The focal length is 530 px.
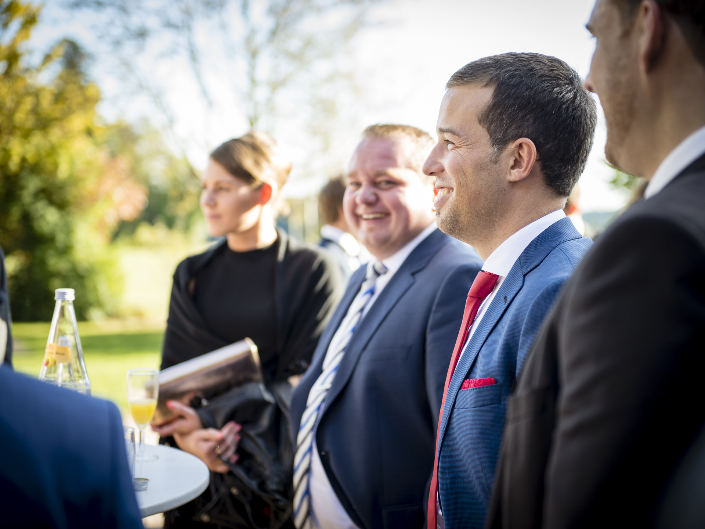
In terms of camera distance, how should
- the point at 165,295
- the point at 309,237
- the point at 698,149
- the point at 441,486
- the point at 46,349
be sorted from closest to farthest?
the point at 698,149 → the point at 441,486 → the point at 46,349 → the point at 165,295 → the point at 309,237

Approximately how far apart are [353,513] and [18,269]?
13349 mm

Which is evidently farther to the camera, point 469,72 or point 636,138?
point 469,72

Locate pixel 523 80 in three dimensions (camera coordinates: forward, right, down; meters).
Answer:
(1.74, 0.56, -0.60)

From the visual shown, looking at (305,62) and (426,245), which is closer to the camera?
(426,245)

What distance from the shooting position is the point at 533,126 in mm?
1730

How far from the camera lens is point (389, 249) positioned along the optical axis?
2713 millimetres

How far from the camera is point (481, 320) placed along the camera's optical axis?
66.0 inches

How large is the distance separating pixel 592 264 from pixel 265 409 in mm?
2446

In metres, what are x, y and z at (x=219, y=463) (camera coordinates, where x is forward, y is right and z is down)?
(2.86, -0.71, 1.06)

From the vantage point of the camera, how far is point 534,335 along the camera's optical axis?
1.44 meters

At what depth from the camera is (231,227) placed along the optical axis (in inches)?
137

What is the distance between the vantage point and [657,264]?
2.36 feet

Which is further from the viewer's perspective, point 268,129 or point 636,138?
point 268,129

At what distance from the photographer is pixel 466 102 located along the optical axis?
1.83 m

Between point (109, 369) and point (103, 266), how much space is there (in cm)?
555

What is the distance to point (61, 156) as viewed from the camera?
12797 mm

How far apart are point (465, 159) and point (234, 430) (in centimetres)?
192

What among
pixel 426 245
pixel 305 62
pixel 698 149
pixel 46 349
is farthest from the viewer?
pixel 305 62

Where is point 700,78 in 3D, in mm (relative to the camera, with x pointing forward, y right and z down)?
(868, 566, -302)

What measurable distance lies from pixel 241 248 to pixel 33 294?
11.8 m

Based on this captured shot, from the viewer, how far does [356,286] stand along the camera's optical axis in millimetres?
2965

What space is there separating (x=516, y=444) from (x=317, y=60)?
12.8 meters
